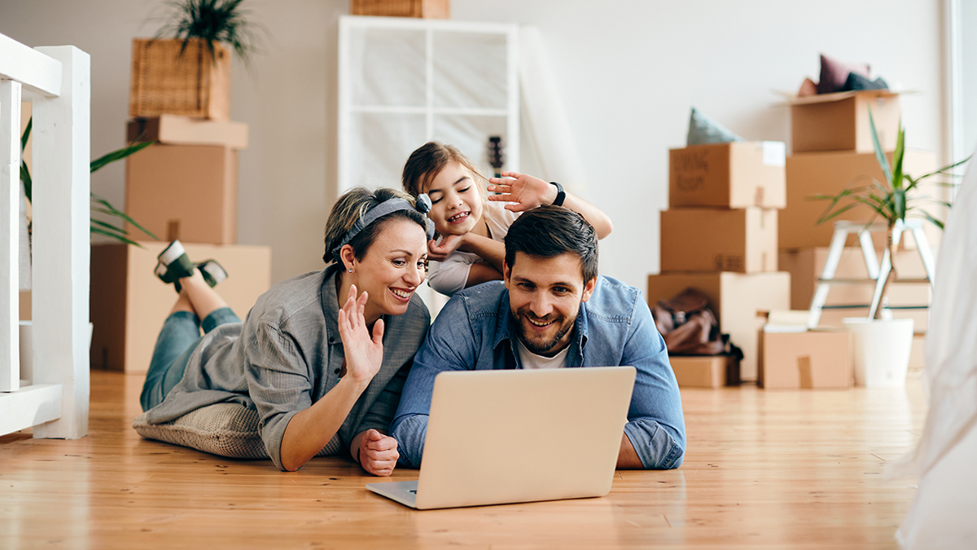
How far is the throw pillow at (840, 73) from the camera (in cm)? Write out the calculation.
Edges: (819, 73), (869, 73)
True span ≈ 24.9 cm
Span in pixels = 869 − 819 = 50 px
Focal length ≈ 790 px
Depth = focal length × true span ÷ span in pixels = 790 × 24.9 ÷ 50 = 393.4 cm
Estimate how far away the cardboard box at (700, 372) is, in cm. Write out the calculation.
Edges: (673, 371), (740, 371)
True span ≈ 28.2 cm
Span in pixels = 740 − 673 = 67 px
Depth = focal length × true span ÷ span in pixels = 790 × 28.2 ÷ 67 = 332.5 cm
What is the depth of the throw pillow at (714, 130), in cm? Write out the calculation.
Edges: (691, 107), (744, 140)
True span ≈ 29.0 cm
Span in pixels = √((744 − 691)² + (140 − 107)²) = 62 px
Depth = focal length × true span ÷ span in pixels = 790 × 29.0 ÷ 62 = 369.5 cm
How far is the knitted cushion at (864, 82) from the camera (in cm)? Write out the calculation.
Edges: (841, 89), (889, 87)
True span ≈ 23.5 cm
Span in pixels = √((889 − 841)² + (89 − 87)²) = 48 px
Depth = focal length × true span ÷ span in pixels = 790 × 23.5 ÷ 48 = 386.8 cm
